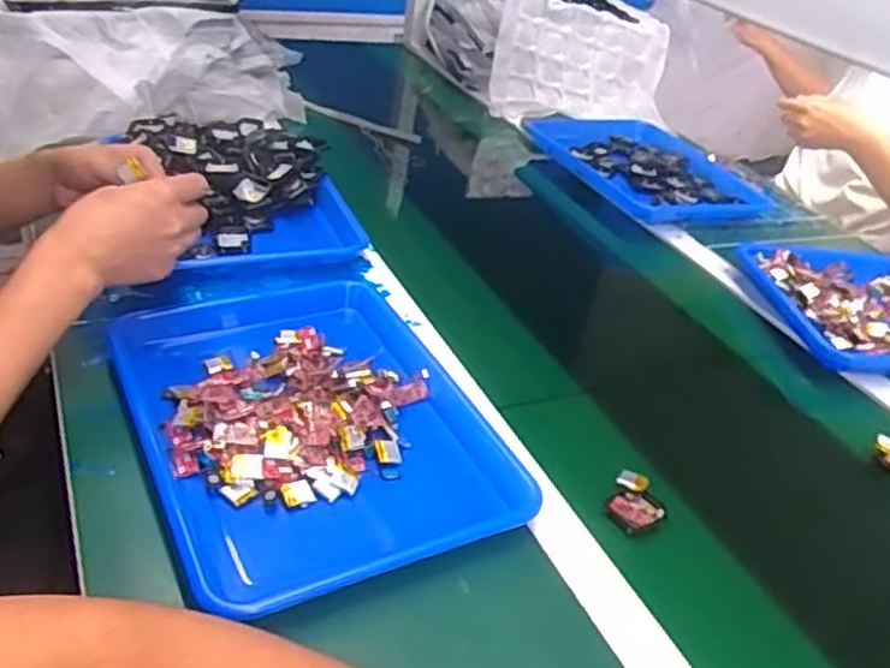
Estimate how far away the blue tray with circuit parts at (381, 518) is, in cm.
63.5
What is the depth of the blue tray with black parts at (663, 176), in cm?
121.8
